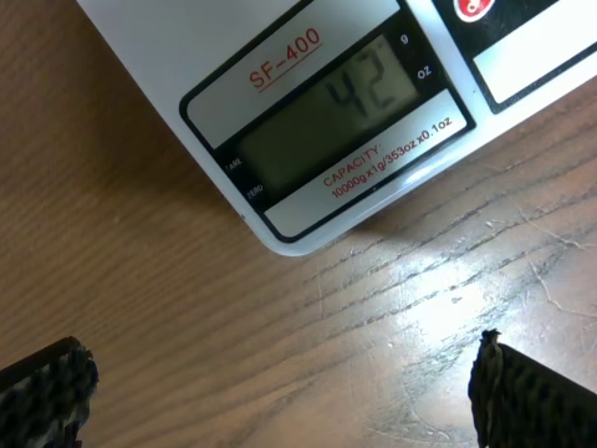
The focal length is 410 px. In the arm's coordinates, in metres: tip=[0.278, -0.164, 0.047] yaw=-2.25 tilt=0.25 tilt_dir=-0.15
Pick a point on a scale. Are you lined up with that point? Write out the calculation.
Scale: at (325, 98)
Where the gripper would land: (303, 278)
Offset right in the image ≈ 0.007 m
Offset up in the image ≈ 0.063 m
Image right, in the arm's axes = (cos(yaw), sin(yaw)) = (cos(-2.25), sin(-2.25)) = (-0.628, -0.778)
Image up, in the arm's axes = (-sin(yaw), cos(yaw)) = (0.778, -0.628)
Move = offset right × image right + offset up × image up = 0.007 × (-0.628, -0.778) + 0.063 × (0.778, -0.628) = (0.045, -0.045) m
Goal = tip + move = (0.278, -0.164) + (0.045, -0.045) = (0.323, -0.209) m
Distance to move = √(0.045² + (-0.045)²) = 0.064 m
Lined up (within 0.02 m)? 0.064 ≥ 0.02, so no
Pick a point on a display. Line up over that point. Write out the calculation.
Display: at (366, 91)
Where the gripper would land: (303, 278)
Offset right in the image ≈ 0.018 m
Offset up in the image ≈ 0.065 m
Image right, in the arm's axes = (cos(yaw), sin(yaw)) = (cos(-2.25), sin(-2.25)) = (-0.628, -0.778)
Image up, in the arm's axes = (-sin(yaw), cos(yaw)) = (0.778, -0.628)
Move = offset right × image right + offset up × image up = 0.018 × (-0.628, -0.778) + 0.065 × (0.778, -0.628) = (0.039, -0.055) m
Goal = tip + move = (0.278, -0.164) + (0.039, -0.055) = (0.317, -0.219) m
Distance to move = √(0.039² + (-0.055)²) = 0.067 m
Lined up already (within 0.02 m)? 0.067 ≥ 0.02, so no
